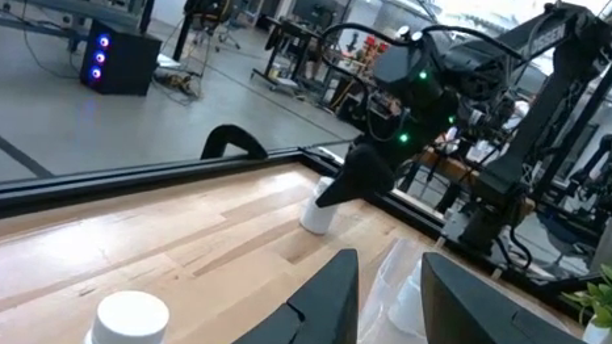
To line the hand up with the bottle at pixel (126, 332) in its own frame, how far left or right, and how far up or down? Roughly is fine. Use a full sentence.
To center the bottle at pixel (126, 332) on the tool axis, the gripper moves 13 cm left and 9 cm down.
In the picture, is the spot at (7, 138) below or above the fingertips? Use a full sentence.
The spot at (7, 138) appears above the fingertips in the picture.
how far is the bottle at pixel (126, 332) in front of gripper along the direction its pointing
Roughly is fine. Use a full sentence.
The along-axis distance from the fingertips to the bottle at pixel (126, 332) works out to 9 cm.
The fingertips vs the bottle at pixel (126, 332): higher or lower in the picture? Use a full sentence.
The fingertips are higher in the picture.
